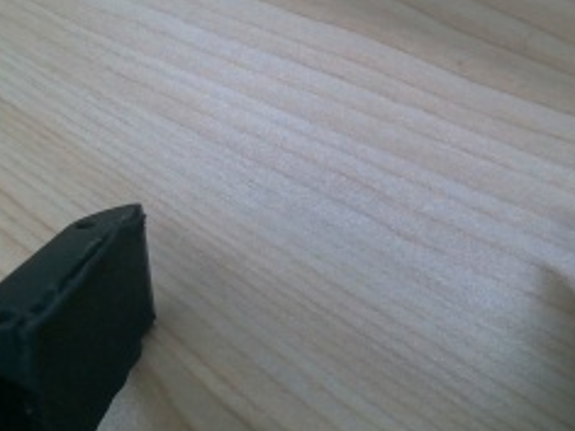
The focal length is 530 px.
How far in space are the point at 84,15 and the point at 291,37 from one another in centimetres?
5.5

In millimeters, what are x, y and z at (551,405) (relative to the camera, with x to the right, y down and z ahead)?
(46, 33, 90)

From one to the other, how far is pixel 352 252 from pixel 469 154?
0.114 feet

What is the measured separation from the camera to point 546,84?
0.121 metres

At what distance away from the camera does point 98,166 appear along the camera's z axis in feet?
0.387

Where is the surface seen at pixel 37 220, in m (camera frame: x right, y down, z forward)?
(-0.051, 0.001, 0.113)

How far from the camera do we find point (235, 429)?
0.093 m

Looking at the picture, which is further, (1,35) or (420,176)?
(1,35)

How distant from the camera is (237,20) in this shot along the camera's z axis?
0.135m

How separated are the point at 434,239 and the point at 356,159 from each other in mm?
24

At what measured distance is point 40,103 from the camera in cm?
12.7

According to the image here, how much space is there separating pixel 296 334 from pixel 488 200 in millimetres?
48

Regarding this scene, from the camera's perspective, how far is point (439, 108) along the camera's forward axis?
11.9 cm

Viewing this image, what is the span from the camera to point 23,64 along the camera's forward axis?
0.433 ft

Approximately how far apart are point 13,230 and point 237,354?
0.054 m

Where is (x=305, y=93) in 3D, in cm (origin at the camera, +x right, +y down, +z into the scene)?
(0.4, -2.9, 12.3)

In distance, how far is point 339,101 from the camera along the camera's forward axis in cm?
12.2

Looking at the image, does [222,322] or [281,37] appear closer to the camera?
[222,322]

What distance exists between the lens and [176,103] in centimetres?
12.4

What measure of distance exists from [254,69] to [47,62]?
0.051m

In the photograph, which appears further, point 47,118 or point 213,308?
point 47,118
